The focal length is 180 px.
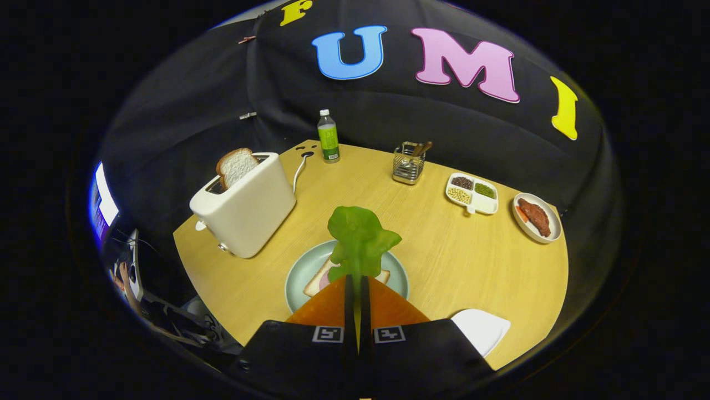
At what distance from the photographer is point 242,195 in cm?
26.9

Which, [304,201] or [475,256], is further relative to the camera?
[304,201]

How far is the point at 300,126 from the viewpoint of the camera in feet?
2.69

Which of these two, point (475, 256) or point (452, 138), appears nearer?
point (475, 256)

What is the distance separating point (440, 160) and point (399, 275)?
0.53 meters

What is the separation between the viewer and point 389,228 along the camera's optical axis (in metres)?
0.38

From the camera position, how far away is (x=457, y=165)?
23.32 inches

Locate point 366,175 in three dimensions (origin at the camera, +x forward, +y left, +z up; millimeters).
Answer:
(544, -19, 109)

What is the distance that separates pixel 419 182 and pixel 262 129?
94.3cm

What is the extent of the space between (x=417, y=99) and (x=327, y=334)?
2.259ft

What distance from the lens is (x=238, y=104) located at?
0.70m

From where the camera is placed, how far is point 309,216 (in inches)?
16.48

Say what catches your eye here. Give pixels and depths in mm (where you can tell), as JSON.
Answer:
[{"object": "pale green plate", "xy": [302, 272], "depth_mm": 273}, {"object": "green bottle", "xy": [328, 136], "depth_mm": 549}, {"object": "wire utensil holder", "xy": [409, 162]}, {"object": "white toaster", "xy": [247, 205], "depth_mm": 286}, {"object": "white tray", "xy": [481, 329]}]

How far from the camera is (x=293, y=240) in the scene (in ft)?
1.19

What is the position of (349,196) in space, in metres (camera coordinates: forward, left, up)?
(0.471, 0.028, 0.030)

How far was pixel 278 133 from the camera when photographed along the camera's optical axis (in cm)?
90.2

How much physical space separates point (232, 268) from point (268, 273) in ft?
0.33

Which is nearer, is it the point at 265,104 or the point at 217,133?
the point at 217,133
